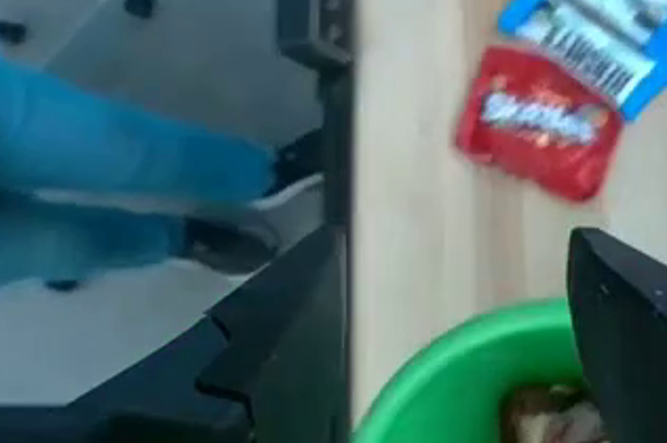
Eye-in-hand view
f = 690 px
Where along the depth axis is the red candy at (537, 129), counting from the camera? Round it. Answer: It's roughly 36 cm from the lens.
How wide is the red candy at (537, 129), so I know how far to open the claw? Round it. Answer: My estimate is 8 cm.
